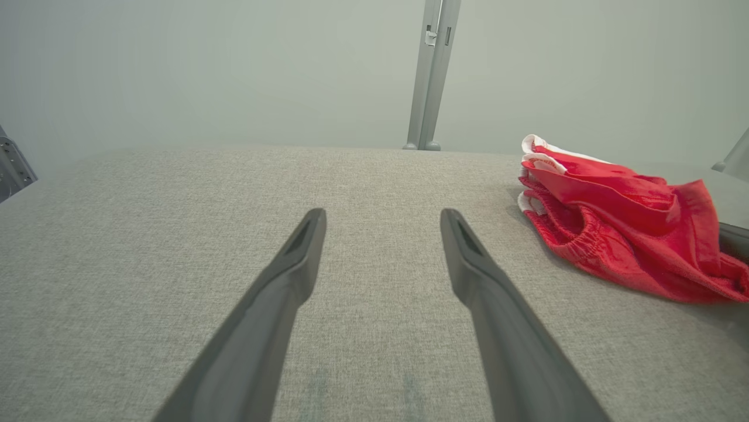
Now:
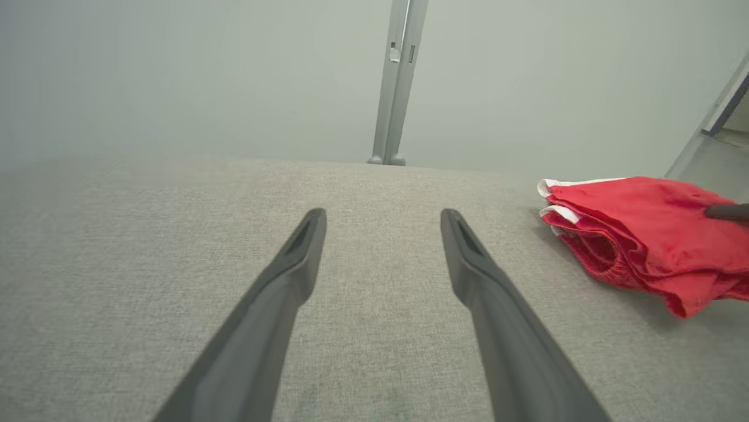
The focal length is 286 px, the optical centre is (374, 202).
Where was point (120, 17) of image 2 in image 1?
[165, 15]
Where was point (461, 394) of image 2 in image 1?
hidden
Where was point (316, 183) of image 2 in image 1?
[359, 167]
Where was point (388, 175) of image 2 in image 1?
[428, 159]
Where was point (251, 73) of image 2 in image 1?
[288, 64]
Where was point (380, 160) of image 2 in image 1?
[415, 147]
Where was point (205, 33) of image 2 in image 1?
[244, 26]
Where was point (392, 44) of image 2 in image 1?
[427, 27]
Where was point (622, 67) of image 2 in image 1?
[677, 41]
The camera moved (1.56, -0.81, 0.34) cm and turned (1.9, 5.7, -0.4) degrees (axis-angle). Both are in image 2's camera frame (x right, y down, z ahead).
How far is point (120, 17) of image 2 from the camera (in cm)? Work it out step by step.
Match in image 1: (165, 15)
Lens distortion: too large to triangulate
Depth ≈ 50.0 cm
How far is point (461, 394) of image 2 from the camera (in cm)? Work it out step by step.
Match in image 1: hidden, so can't triangulate
Depth ≈ 16.3 cm
